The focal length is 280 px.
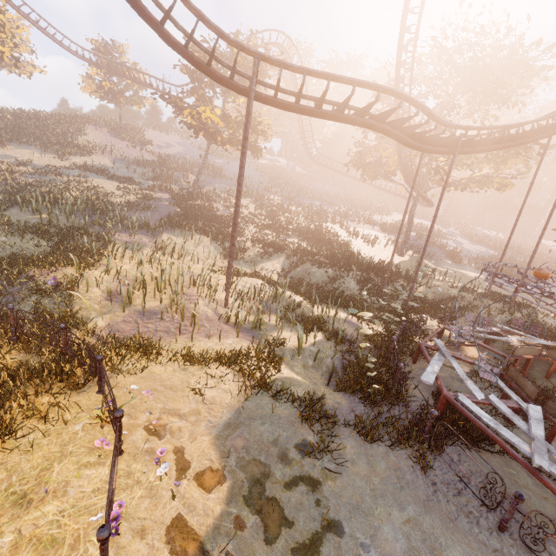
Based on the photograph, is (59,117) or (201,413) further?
(59,117)

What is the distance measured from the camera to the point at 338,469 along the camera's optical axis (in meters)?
5.92

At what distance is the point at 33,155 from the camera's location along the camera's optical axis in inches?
1163

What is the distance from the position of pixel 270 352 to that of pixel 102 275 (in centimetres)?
838

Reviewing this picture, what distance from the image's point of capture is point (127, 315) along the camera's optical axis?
33.6 ft

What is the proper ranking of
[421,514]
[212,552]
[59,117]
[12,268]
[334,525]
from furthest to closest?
1. [59,117]
2. [12,268]
3. [421,514]
4. [334,525]
5. [212,552]

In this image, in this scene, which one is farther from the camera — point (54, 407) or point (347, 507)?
point (54, 407)

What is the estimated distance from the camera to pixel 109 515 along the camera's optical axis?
13.2 ft

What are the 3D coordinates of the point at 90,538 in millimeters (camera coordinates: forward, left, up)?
(4102, 2762, -3839)

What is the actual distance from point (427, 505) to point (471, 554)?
847mm

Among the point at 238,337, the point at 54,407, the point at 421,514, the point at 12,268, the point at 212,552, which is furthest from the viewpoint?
the point at 12,268

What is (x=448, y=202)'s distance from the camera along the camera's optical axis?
5622 cm

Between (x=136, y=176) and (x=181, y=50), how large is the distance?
2674 centimetres

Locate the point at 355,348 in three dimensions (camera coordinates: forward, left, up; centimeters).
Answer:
(1042, -291, -265)

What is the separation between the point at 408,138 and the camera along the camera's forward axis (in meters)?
13.0

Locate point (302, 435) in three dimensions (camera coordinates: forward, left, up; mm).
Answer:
(6621, -590, -3755)

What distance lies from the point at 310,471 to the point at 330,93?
3192 inches

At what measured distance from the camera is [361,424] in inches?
287

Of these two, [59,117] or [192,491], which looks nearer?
[192,491]

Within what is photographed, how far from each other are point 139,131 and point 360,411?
187 ft

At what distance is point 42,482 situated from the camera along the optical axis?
4785 mm

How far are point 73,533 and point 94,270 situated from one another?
10.6 m

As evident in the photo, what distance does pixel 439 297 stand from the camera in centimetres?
1953
